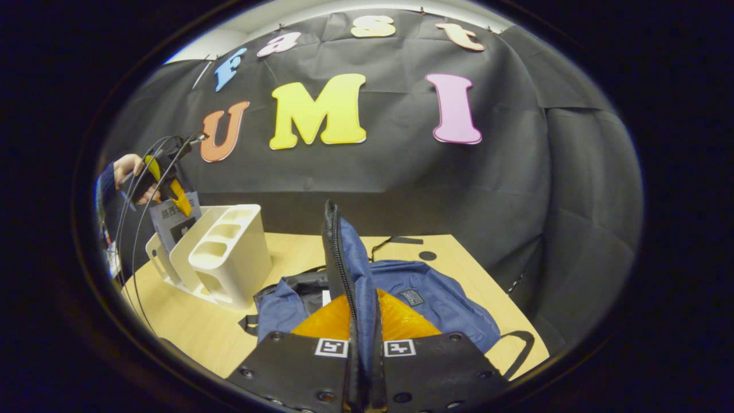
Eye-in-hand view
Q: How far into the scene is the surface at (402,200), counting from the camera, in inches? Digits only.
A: 23.5
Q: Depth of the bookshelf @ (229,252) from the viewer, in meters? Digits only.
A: 0.258
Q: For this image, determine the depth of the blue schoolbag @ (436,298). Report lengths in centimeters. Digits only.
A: 30.7
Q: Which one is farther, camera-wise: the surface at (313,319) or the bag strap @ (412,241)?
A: bag strap @ (412,241)
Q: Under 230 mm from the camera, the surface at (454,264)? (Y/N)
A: N
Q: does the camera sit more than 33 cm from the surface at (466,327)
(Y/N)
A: N
